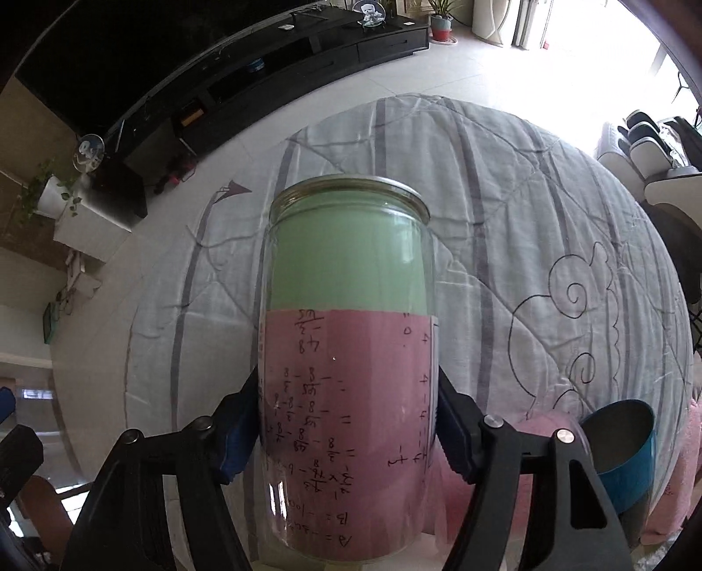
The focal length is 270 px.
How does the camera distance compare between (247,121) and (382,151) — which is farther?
(247,121)

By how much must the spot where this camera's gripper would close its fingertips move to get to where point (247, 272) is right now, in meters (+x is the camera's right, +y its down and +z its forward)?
(-0.061, -0.054, 0.026)

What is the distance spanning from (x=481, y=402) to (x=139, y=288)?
1418 mm

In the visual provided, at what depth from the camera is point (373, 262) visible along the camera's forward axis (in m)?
0.08

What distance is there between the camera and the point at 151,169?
1.23m

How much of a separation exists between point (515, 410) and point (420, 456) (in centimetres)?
8.4

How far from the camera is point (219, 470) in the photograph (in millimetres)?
57

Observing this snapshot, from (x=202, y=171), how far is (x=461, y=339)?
1.41m

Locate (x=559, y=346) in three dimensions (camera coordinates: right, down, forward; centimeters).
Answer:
(12.4, 2.7, 12.0)

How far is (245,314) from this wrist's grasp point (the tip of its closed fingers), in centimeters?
7.0

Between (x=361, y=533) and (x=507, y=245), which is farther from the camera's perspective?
(x=507, y=245)

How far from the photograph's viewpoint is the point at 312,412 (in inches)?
2.77

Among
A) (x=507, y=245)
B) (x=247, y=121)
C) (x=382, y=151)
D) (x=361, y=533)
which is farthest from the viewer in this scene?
(x=247, y=121)

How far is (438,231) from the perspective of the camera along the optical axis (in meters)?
0.14

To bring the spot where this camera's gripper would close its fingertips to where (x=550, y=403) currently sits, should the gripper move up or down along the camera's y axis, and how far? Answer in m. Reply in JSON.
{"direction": "down", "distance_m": 0.023}

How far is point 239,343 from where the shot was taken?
14.7 cm

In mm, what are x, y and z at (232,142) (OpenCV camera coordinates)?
(-577, -801, 1115)

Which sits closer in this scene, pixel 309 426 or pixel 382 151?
pixel 309 426

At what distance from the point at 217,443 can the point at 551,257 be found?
0.19 metres

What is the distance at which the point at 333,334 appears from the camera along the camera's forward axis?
7.3cm

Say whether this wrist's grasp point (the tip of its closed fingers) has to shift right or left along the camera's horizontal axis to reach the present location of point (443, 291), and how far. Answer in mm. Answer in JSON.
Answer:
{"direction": "right", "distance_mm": 50}

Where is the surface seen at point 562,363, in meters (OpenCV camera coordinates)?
(0.126, 0.037, 0.118)

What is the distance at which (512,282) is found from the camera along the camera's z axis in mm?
132

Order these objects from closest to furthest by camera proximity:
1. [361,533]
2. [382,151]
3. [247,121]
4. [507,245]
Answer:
[361,533]
[507,245]
[382,151]
[247,121]

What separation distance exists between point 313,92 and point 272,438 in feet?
5.11

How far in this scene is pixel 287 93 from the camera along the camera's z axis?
41.29 inches

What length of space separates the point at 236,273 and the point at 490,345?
0.15 meters
